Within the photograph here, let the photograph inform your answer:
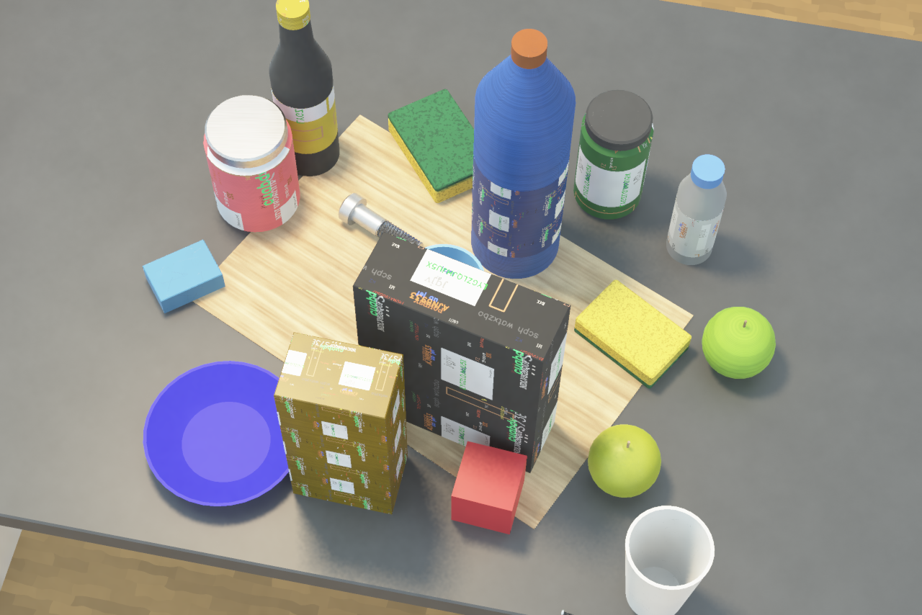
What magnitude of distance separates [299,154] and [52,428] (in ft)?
1.19

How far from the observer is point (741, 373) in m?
1.51

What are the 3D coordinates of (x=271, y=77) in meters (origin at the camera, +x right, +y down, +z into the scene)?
(-0.180, -0.219, 1.543)

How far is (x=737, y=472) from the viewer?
4.918ft

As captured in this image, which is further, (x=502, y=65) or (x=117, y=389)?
(x=117, y=389)

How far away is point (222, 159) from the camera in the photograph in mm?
1521

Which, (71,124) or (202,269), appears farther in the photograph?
(71,124)

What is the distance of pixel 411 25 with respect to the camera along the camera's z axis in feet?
5.76

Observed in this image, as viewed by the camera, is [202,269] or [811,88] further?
[811,88]

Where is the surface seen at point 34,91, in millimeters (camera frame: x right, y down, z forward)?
(-448, -227, 1707)

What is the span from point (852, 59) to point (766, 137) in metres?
0.14

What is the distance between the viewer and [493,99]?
4.562 ft

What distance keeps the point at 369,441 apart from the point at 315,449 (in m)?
0.06

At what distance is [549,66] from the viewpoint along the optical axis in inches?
54.10

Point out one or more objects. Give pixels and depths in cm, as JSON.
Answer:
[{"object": "jar", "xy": [251, 163], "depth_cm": 151.7}, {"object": "sponge", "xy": [632, 333], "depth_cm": 154.1}]

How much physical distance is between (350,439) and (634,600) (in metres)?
0.29

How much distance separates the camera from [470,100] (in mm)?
1706

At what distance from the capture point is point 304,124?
5.174 ft
